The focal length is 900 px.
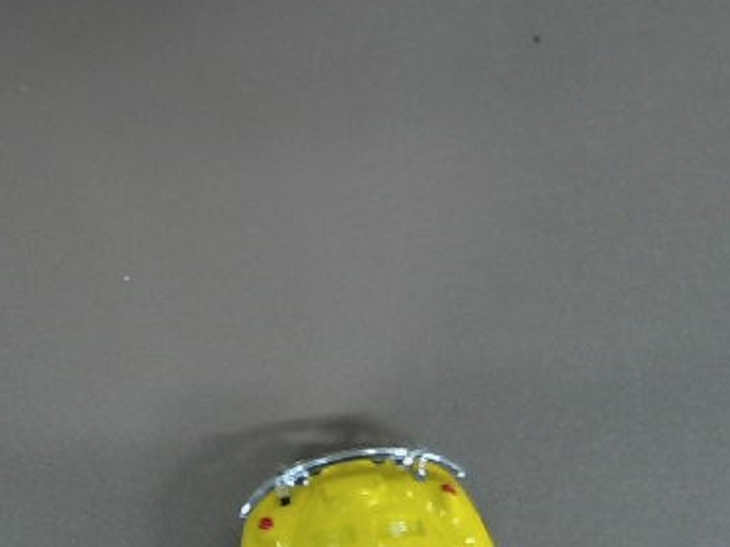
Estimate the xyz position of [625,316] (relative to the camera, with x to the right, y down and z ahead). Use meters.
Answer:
(0.053, 0.009, 0.188)

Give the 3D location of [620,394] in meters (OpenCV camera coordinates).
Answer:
(0.051, 0.024, 0.186)

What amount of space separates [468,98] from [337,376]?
64mm

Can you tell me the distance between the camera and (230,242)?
182 millimetres

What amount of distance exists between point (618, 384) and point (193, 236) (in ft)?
0.30

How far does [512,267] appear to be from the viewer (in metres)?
0.19

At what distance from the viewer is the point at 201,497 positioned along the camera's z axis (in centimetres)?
17.6

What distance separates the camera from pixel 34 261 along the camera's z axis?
178mm

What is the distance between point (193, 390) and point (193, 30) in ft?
0.24

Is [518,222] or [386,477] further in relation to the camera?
[518,222]

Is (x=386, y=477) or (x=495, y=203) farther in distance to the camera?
(x=495, y=203)

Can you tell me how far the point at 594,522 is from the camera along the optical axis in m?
0.18

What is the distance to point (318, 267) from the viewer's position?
0.18m

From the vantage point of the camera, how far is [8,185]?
0.588 ft

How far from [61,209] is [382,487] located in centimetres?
8.5

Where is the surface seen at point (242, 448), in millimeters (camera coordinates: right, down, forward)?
(-24, 34, 178)

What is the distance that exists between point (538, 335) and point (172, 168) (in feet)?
0.27

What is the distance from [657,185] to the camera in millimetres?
191

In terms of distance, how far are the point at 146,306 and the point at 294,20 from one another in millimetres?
67

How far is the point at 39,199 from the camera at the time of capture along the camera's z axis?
7.07 inches

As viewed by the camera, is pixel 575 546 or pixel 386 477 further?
pixel 575 546
